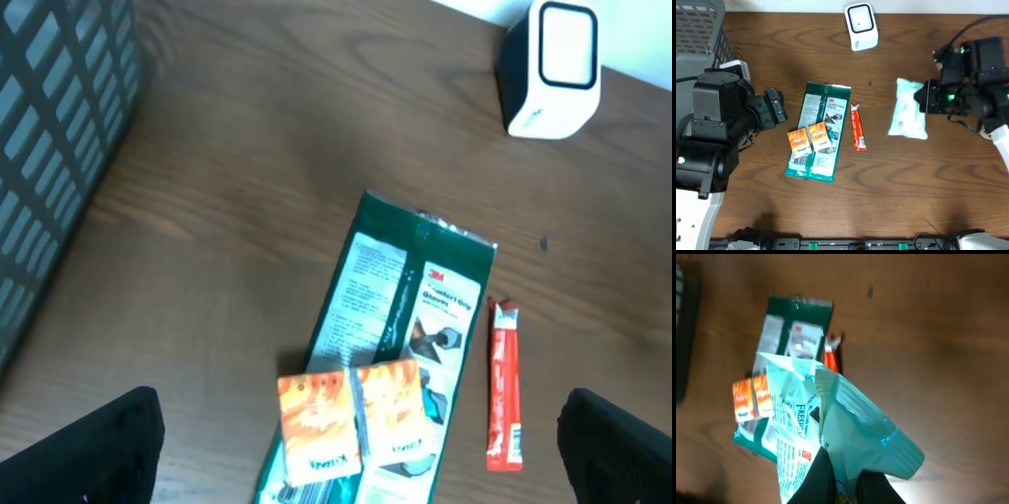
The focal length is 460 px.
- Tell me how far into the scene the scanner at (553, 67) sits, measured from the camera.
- about 44.7 centimeters
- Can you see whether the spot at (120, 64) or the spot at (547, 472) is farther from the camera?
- the spot at (547, 472)
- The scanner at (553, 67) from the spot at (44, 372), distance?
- about 52.4 centimeters
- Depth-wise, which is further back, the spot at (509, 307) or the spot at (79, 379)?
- the spot at (509, 307)
